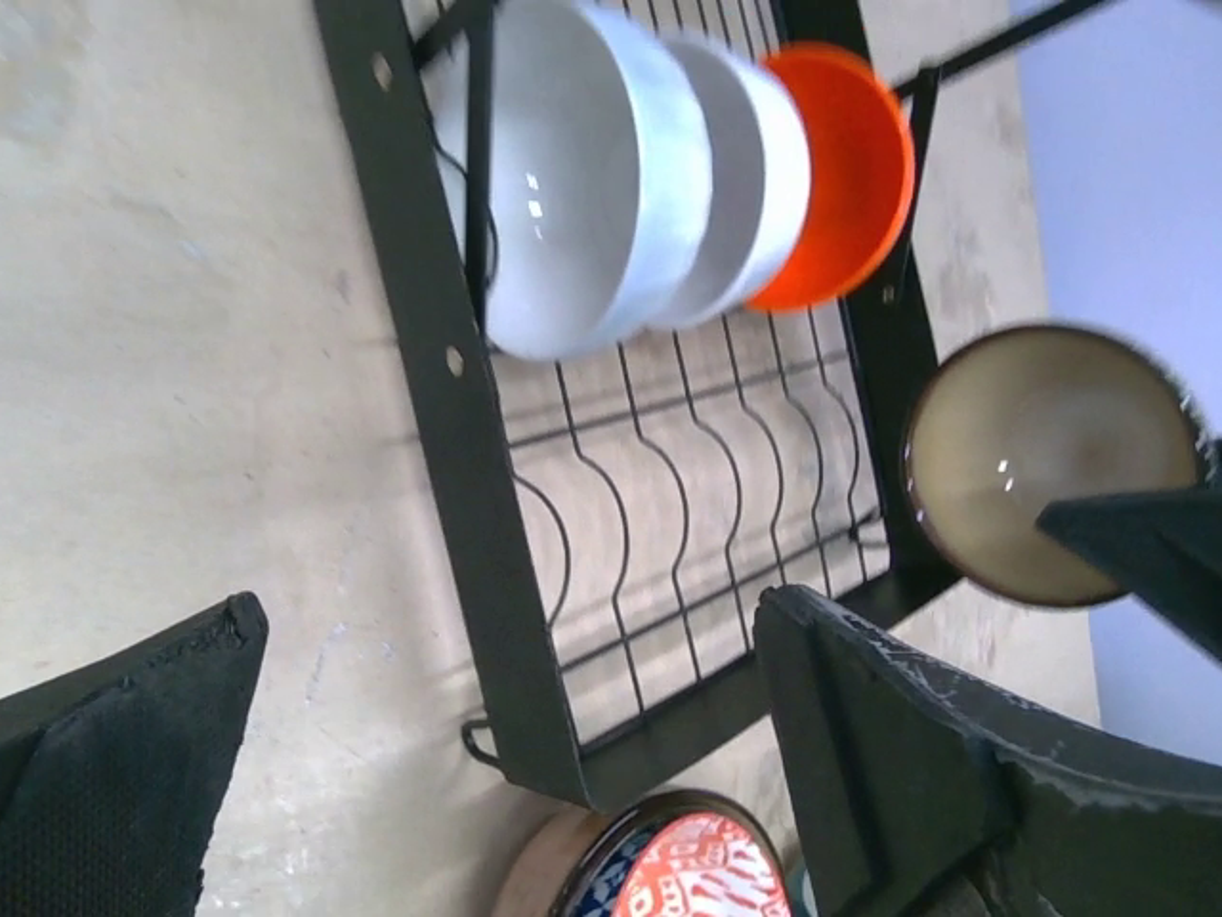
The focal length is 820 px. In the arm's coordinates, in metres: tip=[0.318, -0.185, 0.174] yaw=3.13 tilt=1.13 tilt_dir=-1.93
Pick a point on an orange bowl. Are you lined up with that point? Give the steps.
Orange bowl: at (862, 148)
Spot straight below the gripper: (257, 609)
Gap right in the picture ≈ 0.212 m
Gap up in the picture ≈ 0.199 m
Picture right, in the arm's axes = (cos(yaw), sin(yaw)) = (cos(3.13), sin(3.13)) = (-1.000, 0.012)
Picture up, in the arm's axes = (-sin(yaw), cos(yaw)) = (-0.012, -1.000)
Move = gap right · picture right + gap up · picture up = 0.212 · (-1.000, 0.012) + 0.199 · (-0.012, -1.000) = (-0.214, -0.196) m
Target = tip + move = (0.318, -0.185) + (-0.214, -0.196) = (0.104, -0.381) m
Length of the move = √((-0.214)² + (-0.196)²) = 0.290 m
Lined up (within 0.02 m)? 0.290 ≥ 0.02, so no
